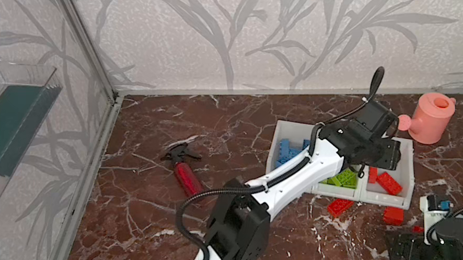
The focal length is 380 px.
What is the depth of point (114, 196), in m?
0.997
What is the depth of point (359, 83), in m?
1.256
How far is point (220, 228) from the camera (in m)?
0.627
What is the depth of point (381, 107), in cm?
72.9
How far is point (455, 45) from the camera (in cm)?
114.6
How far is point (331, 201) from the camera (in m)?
0.981
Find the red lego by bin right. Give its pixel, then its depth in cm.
(337, 206), 95.7 cm
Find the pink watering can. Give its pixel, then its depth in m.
(432, 114), 1.024 m
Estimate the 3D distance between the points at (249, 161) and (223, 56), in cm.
33.5
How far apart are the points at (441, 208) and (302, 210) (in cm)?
35.8
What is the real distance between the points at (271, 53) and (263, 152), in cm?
30.6
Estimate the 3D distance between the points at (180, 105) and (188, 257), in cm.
49.4
